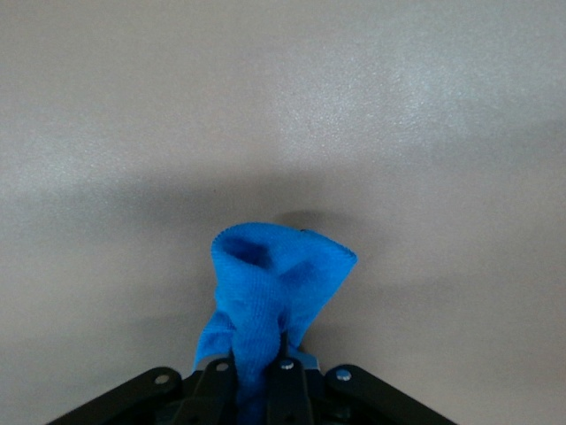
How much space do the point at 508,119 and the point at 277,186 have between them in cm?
9.8

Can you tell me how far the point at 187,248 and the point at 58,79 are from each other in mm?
88

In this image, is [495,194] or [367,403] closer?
[367,403]

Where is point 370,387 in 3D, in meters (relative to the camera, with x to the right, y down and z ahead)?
(0.026, 0.053, 0.103)

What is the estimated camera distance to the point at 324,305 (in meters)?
0.15

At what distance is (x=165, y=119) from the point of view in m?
0.14

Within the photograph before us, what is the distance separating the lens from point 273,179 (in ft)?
0.47

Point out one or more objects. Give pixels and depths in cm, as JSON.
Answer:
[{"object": "blue material", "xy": [273, 282], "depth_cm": 12.8}]

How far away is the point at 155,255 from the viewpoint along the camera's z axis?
0.501 ft

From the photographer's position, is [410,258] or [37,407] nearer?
[410,258]

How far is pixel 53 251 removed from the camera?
0.15 m

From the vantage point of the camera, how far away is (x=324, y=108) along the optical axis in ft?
0.46

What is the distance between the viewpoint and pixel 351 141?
0.14 metres

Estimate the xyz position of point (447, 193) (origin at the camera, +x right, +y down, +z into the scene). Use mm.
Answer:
(68, -9, 143)

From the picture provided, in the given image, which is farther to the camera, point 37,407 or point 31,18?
point 37,407

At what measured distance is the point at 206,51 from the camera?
13.7cm

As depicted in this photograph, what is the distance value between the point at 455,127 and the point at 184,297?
0.14 metres

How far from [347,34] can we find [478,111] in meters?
0.06
